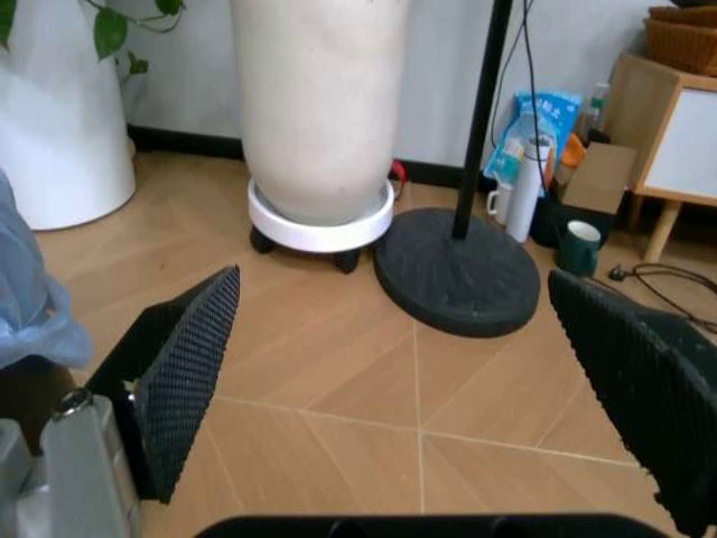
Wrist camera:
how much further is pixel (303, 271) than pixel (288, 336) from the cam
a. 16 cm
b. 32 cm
a
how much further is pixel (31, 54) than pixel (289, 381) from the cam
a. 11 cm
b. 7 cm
a
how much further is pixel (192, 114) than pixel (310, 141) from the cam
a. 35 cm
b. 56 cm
b
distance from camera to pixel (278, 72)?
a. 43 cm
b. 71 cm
b
